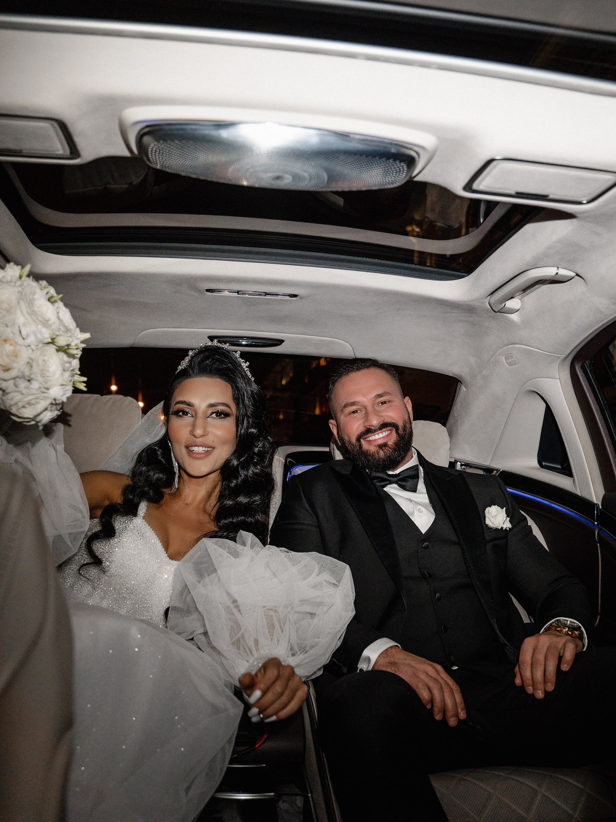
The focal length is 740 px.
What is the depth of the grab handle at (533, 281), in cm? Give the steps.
Edge pixels: (492, 309), (562, 268)
True size ~ 15.9 cm
Size in pixels = sqrt((562 - 492)**2 + (309 - 268)**2) = 81 px
Depth = focal length * true size / size in pixels = 740 * 15.9 / 81 = 145.3 cm
